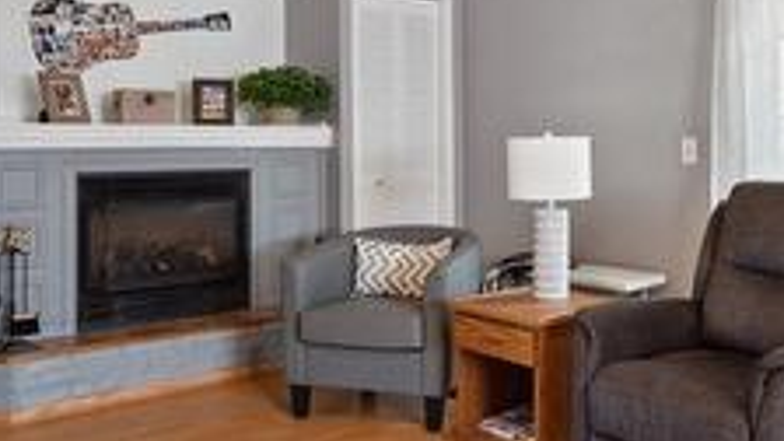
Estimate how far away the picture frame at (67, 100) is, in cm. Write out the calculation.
Endpoints: (64, 69), (64, 123)
True size ≈ 25.5 cm
Size in the image = 123 − 69 = 54 px
Focal length ≈ 860 px
Depth = focal length × true size ÷ size in the image = 860 × 25.5 ÷ 54 = 406.1 cm
